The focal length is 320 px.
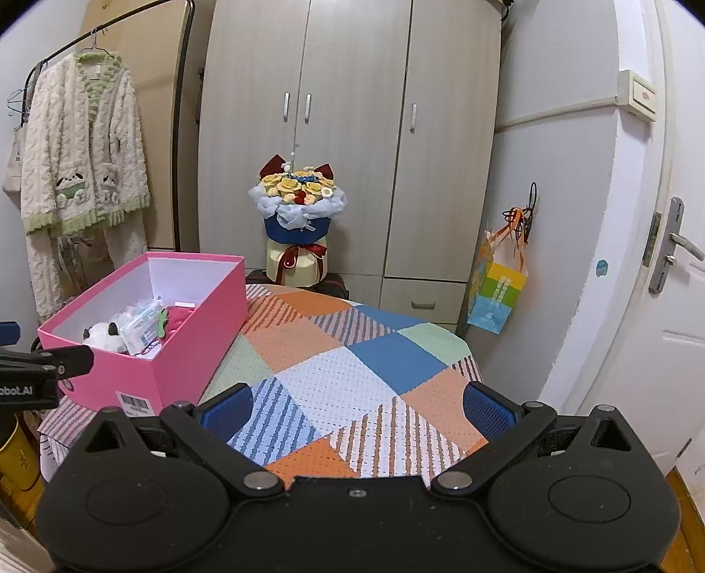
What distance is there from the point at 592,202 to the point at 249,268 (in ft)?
3.676

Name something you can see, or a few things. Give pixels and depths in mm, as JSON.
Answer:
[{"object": "round desk", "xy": [378, 366], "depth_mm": 486}]

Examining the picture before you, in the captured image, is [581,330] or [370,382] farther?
[581,330]

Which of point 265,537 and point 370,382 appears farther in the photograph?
point 370,382

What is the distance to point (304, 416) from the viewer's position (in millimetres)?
380

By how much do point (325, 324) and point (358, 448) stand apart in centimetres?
27.4

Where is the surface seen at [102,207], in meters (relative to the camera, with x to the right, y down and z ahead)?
(-0.904, -0.369, 0.858)

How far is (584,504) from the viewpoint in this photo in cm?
4.2

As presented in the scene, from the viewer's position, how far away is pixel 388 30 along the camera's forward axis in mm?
816

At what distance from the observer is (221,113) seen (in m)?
0.922

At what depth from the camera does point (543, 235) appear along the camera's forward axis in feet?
2.445

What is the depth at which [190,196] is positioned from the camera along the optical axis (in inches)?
49.15

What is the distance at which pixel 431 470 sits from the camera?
0.320 metres

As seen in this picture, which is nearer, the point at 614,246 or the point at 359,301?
the point at 614,246

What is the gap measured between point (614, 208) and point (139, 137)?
1493 millimetres

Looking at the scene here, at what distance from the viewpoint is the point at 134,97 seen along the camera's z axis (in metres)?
0.833

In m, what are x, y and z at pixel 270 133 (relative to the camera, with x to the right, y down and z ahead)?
(-0.297, -0.609, 0.976)

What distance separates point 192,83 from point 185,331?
1305 mm
